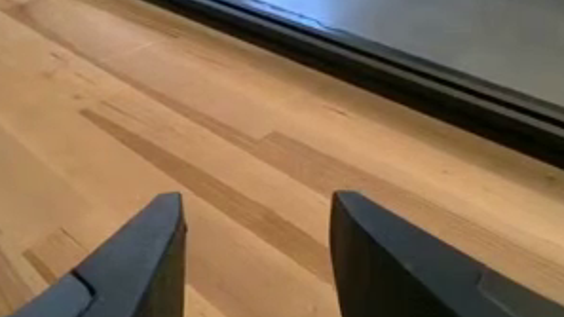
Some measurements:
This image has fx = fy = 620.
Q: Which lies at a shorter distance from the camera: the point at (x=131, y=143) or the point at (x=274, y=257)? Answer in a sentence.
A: The point at (x=274, y=257) is closest.
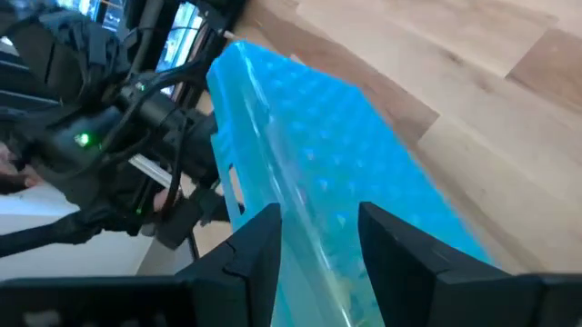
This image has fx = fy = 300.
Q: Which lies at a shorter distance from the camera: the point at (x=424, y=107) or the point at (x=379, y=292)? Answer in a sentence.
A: The point at (x=379, y=292) is closest.
